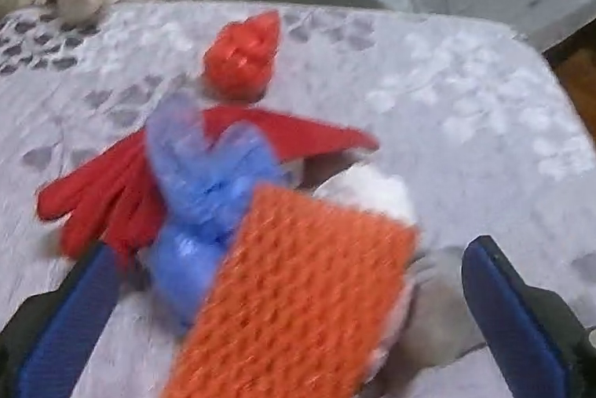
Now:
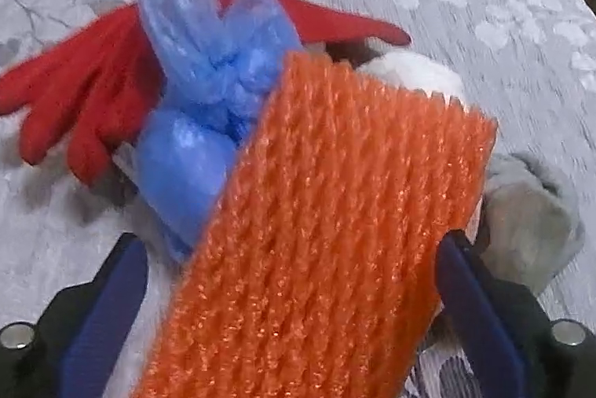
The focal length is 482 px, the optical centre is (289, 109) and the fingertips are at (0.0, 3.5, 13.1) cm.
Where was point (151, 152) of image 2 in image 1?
[161, 258]
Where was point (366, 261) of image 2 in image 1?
[311, 336]
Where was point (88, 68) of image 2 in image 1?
[113, 188]
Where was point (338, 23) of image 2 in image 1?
[317, 135]
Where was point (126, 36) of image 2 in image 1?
[140, 164]
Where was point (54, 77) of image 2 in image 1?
[87, 192]
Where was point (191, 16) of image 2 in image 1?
[186, 157]
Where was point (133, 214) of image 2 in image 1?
[151, 297]
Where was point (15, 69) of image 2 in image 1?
[54, 183]
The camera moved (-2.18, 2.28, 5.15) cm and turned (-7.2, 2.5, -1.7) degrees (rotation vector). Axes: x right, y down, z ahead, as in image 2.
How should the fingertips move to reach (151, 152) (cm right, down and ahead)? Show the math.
In image 1: (161, 258)
Lens distortion: too large to triangulate
Depth by eye ≈ 14.2 cm
Right of the camera = (x - centre x) * depth / focal length = (151 - 289) * 14.2 / 482 = -4.1 cm
Down from the camera = (y - centre y) * depth / focal length = (152 - 109) * 14.2 / 482 = 1.3 cm
Offset = (right, down, depth) - fingertips = (-4.1, 1.3, 14.2) - (0.0, 3.5, 13.1) = (-4.1, -2.2, 1.1) cm
Between the fingers? no
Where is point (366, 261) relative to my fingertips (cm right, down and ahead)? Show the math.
In image 1: (311, 336)
Lens distortion: noticeable, but triangulation still works here
Corrected for the turn = (311, 336) rotated by (7.2, -2.5, 1.7) degrees = (284, 266)
Disparity in x = 284 - 366 = -82 px
Pixels from centre = 284 - 289 = -5 px
Depth = (focal length * move right - pixels from centre * move ahead) / disparity = (482 * (-2.18) - (-5) * 5.15) / (-82) = (-1050.76 - (-25.75)) / (-82) = -1025.01 / (-82) = 12.5 cm
Right of the camera ≈ 2.1 cm
Down from the camera ≈ 4.1 cm
Offset = (right, down, depth) - fingertips = (2.1, 4.1, 12.5) - (0.0, 3.5, 13.1) = (2.1, 0.6, -0.6) cm
Between the fingers? maybe
